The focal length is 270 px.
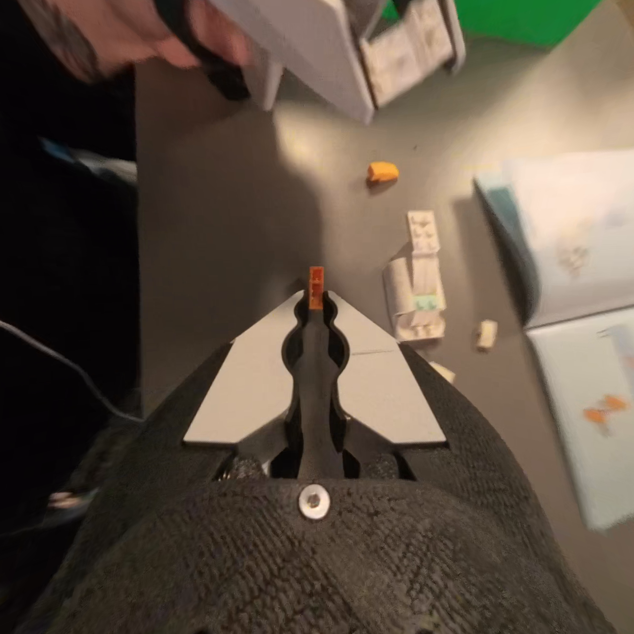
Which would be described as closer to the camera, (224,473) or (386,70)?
(224,473)

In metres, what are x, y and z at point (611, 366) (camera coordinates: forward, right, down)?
(0.186, 0.205, 0.034)

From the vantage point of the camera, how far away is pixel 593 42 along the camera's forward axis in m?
0.270

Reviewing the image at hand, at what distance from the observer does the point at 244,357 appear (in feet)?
0.296

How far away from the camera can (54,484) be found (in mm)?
215

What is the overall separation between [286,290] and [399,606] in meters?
0.136

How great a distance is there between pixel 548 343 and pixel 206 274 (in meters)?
0.225

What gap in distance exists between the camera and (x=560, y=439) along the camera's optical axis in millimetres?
172

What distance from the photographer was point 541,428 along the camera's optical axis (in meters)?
0.171

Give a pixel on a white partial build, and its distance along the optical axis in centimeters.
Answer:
[417,298], 15.5 centimeters

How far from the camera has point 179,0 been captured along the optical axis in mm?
97

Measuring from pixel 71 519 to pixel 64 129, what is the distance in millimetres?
334

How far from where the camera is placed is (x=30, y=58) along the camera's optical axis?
6.31 inches

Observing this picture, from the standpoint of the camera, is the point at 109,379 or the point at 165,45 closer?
the point at 165,45

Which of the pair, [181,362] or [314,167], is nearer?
[181,362]

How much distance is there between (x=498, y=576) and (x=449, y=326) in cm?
14.8

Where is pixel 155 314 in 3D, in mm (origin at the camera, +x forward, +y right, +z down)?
(140, -85, -1)

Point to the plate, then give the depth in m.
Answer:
(401, 65), 0.088 m

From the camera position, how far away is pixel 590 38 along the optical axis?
0.888ft
